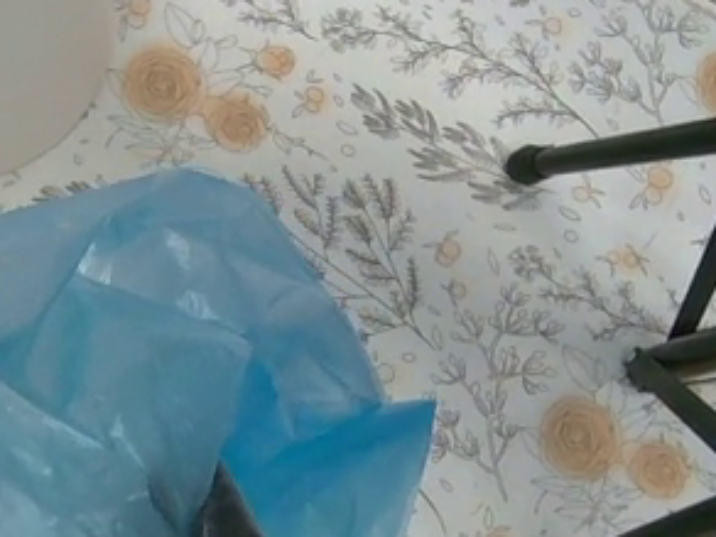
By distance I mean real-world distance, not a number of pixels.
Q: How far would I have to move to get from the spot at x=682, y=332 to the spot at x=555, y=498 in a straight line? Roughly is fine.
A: It's about 9 cm.
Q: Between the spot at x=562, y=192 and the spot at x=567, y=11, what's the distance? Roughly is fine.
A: Somewhere around 10 cm.
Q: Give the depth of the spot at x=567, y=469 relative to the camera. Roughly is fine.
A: Estimated at 46 cm.
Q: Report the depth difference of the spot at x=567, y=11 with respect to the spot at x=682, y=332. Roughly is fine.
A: Something like 8 cm.
